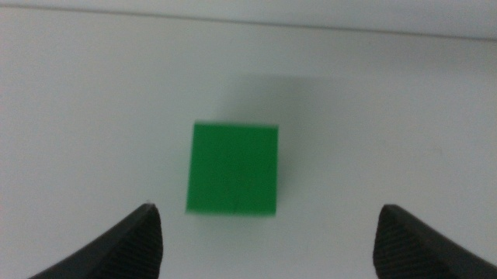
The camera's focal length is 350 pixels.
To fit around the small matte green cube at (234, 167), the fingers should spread 2.0 in.
